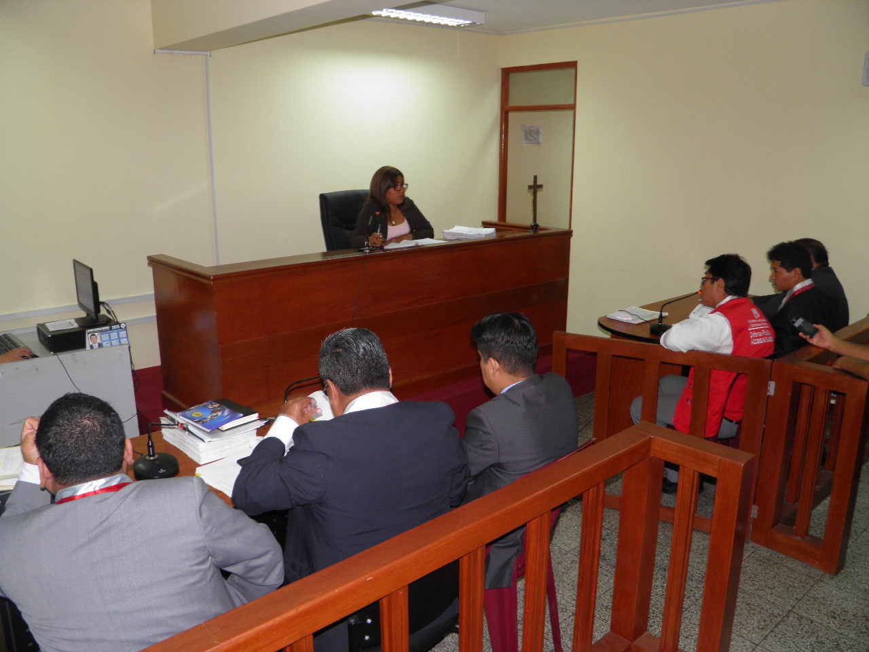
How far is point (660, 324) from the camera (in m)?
4.02
